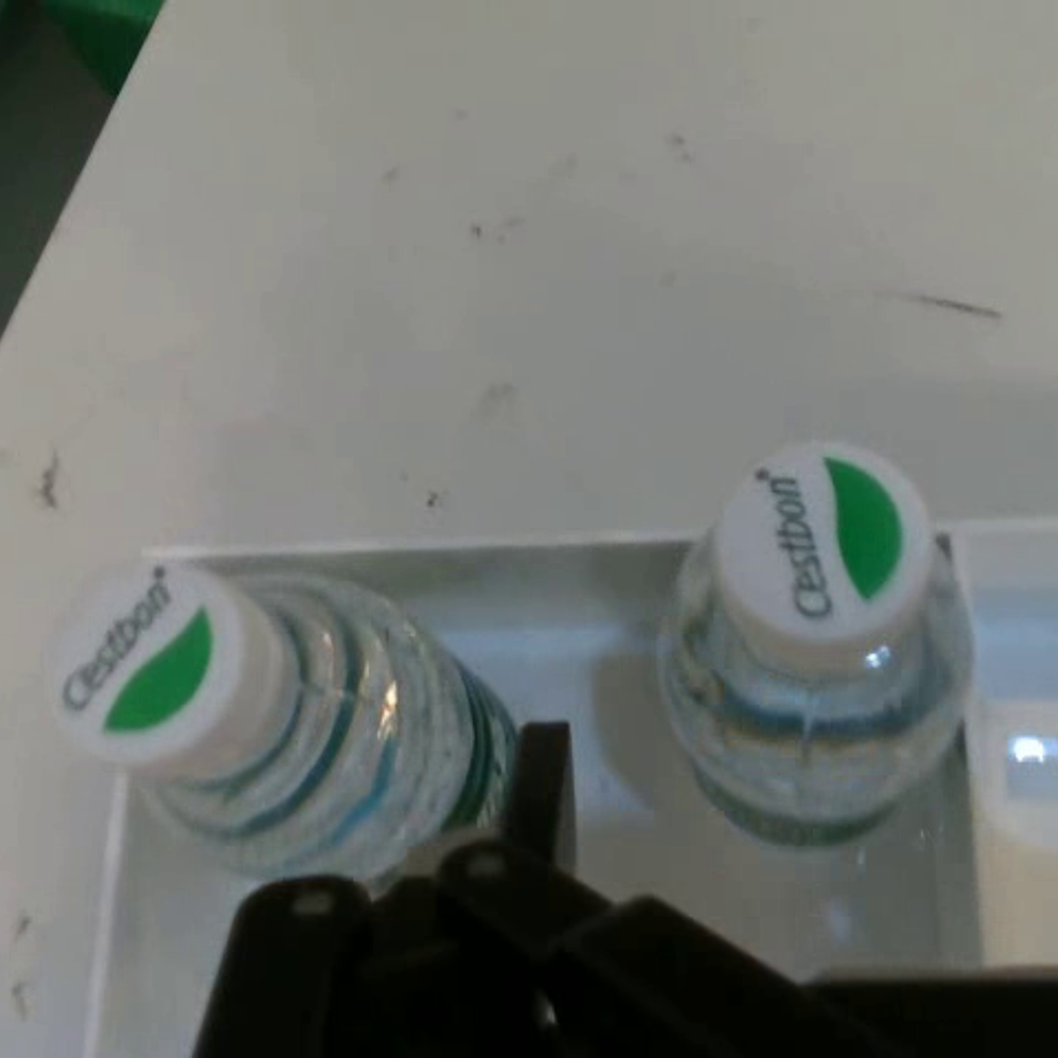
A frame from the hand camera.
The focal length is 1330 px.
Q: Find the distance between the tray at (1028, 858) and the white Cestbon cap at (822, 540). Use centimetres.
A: 13.0
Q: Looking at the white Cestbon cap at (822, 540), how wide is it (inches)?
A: 1.3
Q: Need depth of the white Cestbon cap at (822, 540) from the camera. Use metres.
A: 0.192
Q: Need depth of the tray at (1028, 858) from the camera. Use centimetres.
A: 28.7
